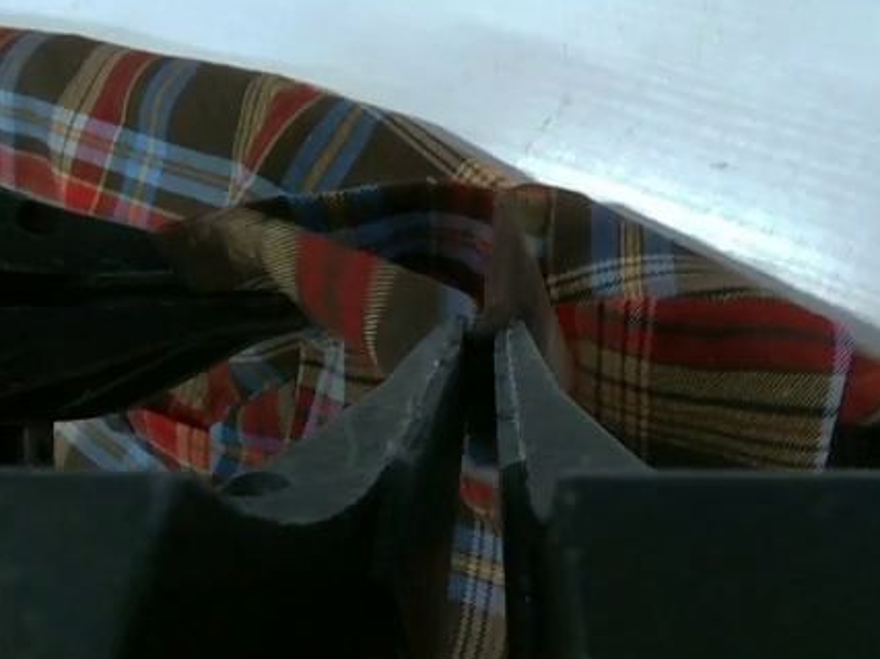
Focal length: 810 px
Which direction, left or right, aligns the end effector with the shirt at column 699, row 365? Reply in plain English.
The shirt at column 699, row 365 is positioned to the gripper's right.

